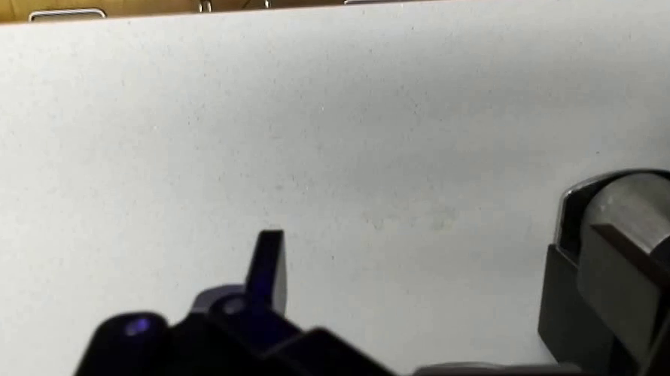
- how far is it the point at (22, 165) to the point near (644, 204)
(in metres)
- Roughly 0.785 m.
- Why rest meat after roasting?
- Resting helps the meat hold on to its juices when it is cut.
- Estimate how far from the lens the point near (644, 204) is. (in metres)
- Roughly 0.689 m.
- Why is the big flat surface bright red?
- It isn't red; it's whitish-grey.
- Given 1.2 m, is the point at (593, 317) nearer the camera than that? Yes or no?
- Yes.
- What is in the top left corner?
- It is a metal handle on a wooden drawer or cabinet front.
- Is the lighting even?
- No, the surface is brighter on the left and has soft, greyer shading elsewhere.
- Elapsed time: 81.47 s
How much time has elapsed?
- 81.47 s
